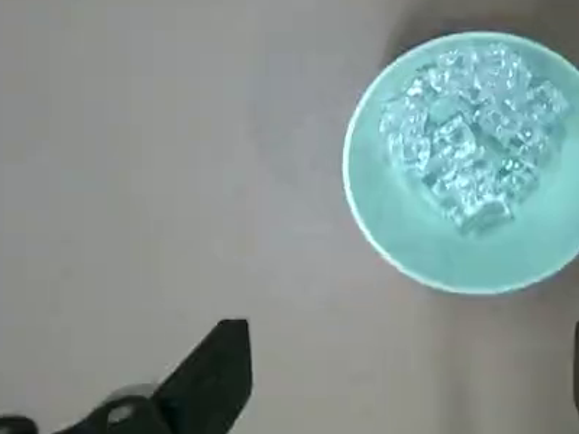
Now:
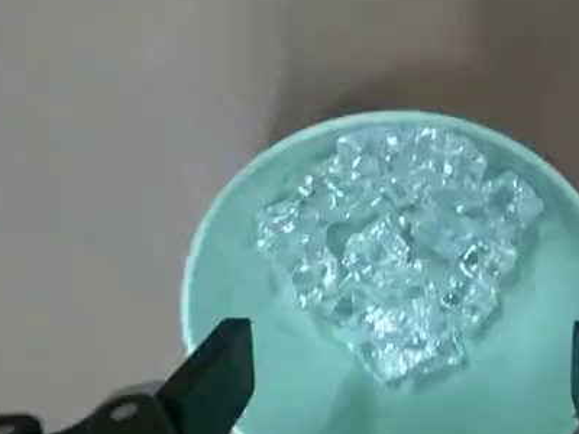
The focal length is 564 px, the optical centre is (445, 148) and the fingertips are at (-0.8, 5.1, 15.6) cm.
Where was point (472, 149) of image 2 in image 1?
[524, 64]
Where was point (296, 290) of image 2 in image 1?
[401, 162]
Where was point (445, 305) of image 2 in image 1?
[499, 176]
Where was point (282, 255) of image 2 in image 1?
[395, 137]
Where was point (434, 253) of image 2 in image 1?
[494, 138]
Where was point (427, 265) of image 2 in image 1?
[489, 147]
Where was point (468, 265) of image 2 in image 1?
[517, 147]
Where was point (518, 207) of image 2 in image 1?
[552, 106]
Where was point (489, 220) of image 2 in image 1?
[534, 114]
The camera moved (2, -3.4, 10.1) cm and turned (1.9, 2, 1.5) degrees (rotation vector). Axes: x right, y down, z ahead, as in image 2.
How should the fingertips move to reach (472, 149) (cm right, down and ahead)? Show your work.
In image 1: (524, 64)
Lens distortion: small
With the camera's turn undone = (524, 64) rotated by (-1.9, -2, -1.5) degrees = (502, 82)
Parallax in y = 82 - 149 = -67 px
Pixels from centre = 82 - 148 = -66 px
Depth = (focal length · move down - pixels from centre · move ahead) / parallax = (564 · (-3.4) - (-66) · 10.1) / (-67) = (-1917.6 - (-666.6)) / (-67) = -1251 / (-67) = 18.7 cm
Right of the camera = (x - centre x) · depth / focal length = (472 - 445) · 18.7 / 564 = 0.9 cm
Down from the camera = (y - centre y) · depth / focal length = (149 - 148) · 18.7 / 564 = 0.0 cm
Offset = (right, down, depth) - fingertips = (0.9, 0.0, 18.7) - (-0.8, 5.1, 15.6) = (1.7, -5.1, 3.1) cm
Would the fingertips close on that exact spot? no
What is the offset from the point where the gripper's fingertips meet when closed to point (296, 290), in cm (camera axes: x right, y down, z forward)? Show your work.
In image 1: (401, 162)
Lens distortion: small
With the camera's turn undone = (401, 162) rotated by (-1.9, -2, -1.5) degrees = (382, 182)
Parallax in y = 182 - 290 = -108 px
Pixels from centre = 182 - 148 = 34 px
Depth = (focal length · move down - pixels from centre · move ahead) / parallax = (564 · (-3.4) - 34 · 10.1) / (-108) = (-1917.6 - 343.4) / (-108) = -2261 / (-108) = 20.9 cm
Right of the camera = (x - centre x) · depth / focal length = (296 - 445) · 20.9 / 564 = -5.5 cm
Down from the camera = (y - centre y) · depth / focal length = (290 - 148) · 20.9 / 564 = 5.3 cm
Offset = (right, down, depth) - fingertips = (-5.5, 5.3, 20.9) - (-0.8, 5.1, 15.6) = (-4.7, 0.2, 5.3) cm
Would the fingertips close on that exact spot? no
